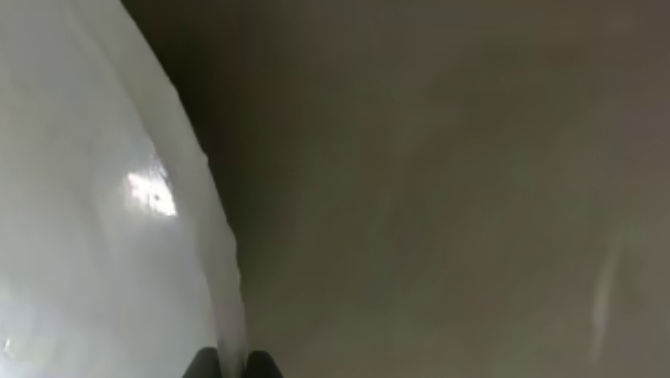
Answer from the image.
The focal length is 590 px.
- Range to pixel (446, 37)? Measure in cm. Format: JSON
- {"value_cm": 14.1}
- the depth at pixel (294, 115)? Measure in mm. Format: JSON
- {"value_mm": 152}
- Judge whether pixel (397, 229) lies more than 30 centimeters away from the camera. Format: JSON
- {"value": false}
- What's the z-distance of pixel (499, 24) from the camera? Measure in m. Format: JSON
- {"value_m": 0.138}
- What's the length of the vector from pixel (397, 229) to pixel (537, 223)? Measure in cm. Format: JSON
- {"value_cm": 3.1}
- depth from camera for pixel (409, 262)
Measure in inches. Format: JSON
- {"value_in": 5.9}
